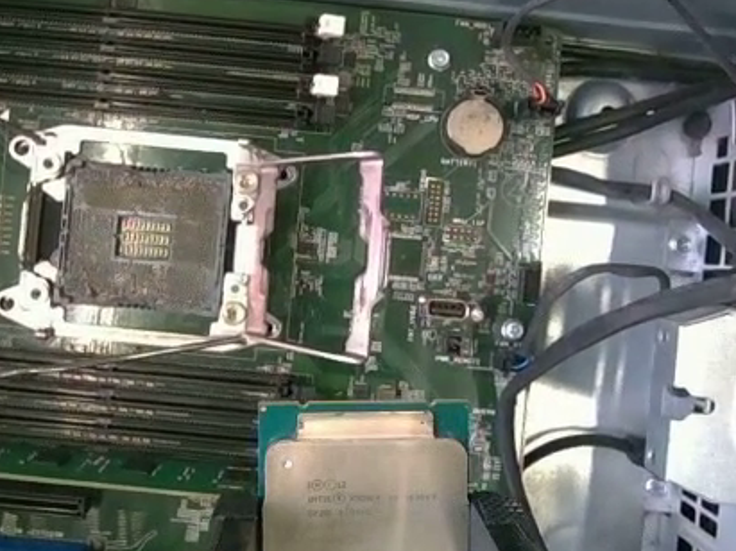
What's the as-the-crow-flies distance from the cpu at <364, 534> to the surface at <38, 394>?
[1] 51.0 cm
[2] 15.5 cm
[3] 28.1 cm
[4] 92.3 cm
[2]
Which is farther out, the cpu at <364, 534> or the surface at <38, 394>?
[1] the surface at <38, 394>
[2] the cpu at <364, 534>
[1]
The surface at <310, 424> is how far from the camera?
[1] 28.3 cm
[2] 15.2 cm
[2]
How far is it from the surface at <179, 260> over to the surface at <679, 245>?
[1] 19.0 cm
[2] 3.4 cm
[3] 6.0 cm
[4] 10.6 cm
[1]
Estimate the camera's range to the surface at <679, 245>.
[1] 17.4 cm
[2] 27.9 cm
[3] 44.8 cm
[4] 10.9 cm
[2]
Determine the distance from the surface at <416, 424> to the surface at <310, 424>.
[1] 2.3 cm
[2] 7.7 cm
[3] 4.2 cm
[4] 1.2 cm
[1]
The surface at <695, 83>: less than 20 cm from camera?
[1] Yes
[2] No
[2]
Estimate the camera's range to the surface at <455, 251>.
[1] 13.3 cm
[2] 26.2 cm
[2]
